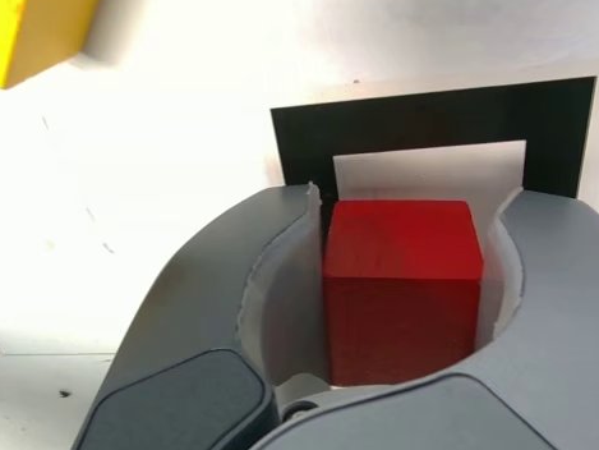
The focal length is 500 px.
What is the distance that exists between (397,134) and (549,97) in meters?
0.046

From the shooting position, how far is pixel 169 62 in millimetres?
157

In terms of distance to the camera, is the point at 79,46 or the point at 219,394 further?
the point at 79,46

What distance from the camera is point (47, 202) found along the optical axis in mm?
194

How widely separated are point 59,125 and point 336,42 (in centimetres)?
9.9

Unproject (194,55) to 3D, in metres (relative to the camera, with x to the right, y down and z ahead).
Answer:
(-0.032, -0.052, 0.155)

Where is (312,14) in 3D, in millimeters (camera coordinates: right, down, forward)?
(4, -60, 144)

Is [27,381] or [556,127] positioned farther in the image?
[27,381]

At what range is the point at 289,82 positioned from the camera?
6.11 inches

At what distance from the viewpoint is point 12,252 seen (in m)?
0.211

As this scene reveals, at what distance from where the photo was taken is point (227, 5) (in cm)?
14.6

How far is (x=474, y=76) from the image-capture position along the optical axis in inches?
5.76

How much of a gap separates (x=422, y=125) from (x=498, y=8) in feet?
0.127

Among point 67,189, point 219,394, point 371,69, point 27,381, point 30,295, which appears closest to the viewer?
point 219,394

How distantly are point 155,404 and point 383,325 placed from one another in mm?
71

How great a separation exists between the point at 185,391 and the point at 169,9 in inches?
4.68

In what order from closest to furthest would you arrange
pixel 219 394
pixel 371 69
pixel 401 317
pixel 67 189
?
pixel 219 394 < pixel 401 317 < pixel 371 69 < pixel 67 189

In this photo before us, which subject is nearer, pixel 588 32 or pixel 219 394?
pixel 219 394

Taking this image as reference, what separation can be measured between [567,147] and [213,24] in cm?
11.5

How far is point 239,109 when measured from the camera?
0.532 ft

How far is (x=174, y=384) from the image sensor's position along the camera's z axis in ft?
0.234

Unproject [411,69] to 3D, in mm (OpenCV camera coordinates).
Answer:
(33, -46, 148)

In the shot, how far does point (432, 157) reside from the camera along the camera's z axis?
16.2cm
